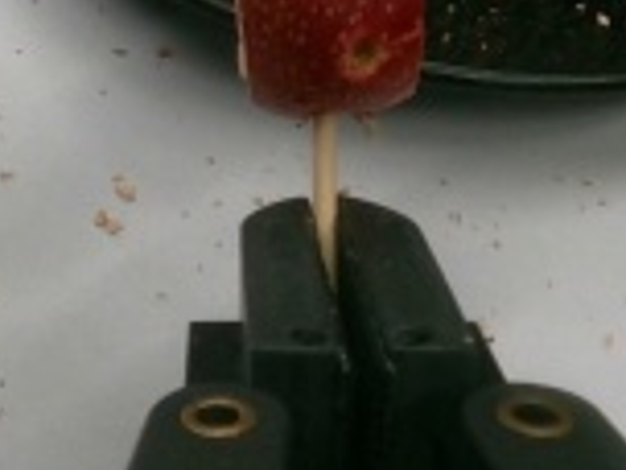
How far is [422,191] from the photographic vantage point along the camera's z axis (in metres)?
0.175

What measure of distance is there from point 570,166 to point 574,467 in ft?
0.416

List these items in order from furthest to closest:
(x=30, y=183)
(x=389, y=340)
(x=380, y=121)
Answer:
1. (x=380, y=121)
2. (x=30, y=183)
3. (x=389, y=340)

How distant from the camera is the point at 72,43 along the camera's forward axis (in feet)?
0.610

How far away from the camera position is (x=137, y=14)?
0.194 metres

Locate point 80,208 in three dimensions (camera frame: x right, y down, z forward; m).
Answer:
(-0.043, -0.005, 0.160)

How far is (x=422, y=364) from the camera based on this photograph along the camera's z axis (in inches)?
3.02

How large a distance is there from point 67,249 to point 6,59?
0.051 meters

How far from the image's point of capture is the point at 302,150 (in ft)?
0.580

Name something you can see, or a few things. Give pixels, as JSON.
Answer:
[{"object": "thin wooden skewer", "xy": [327, 183]}]

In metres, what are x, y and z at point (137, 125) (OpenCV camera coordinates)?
(-0.035, -0.022, 0.175)

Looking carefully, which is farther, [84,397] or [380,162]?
[380,162]

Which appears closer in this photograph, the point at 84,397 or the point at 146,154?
the point at 84,397

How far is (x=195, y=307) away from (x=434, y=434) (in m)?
0.081

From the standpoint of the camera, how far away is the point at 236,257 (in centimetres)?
15.9

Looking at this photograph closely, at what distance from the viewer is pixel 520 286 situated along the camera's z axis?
164 mm

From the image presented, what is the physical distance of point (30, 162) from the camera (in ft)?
0.541

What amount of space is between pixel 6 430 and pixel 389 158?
0.291 ft
